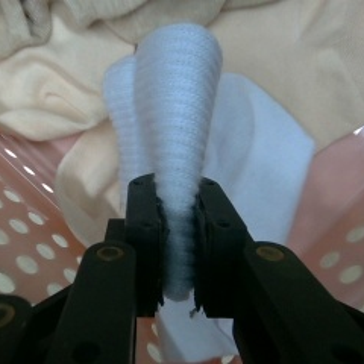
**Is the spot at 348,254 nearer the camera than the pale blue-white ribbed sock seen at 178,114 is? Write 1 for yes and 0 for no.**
0

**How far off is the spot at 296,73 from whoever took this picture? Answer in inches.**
~6.1 inches.

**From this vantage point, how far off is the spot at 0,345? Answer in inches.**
~1.8 inches.

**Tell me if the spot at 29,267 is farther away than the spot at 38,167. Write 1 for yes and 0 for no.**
0

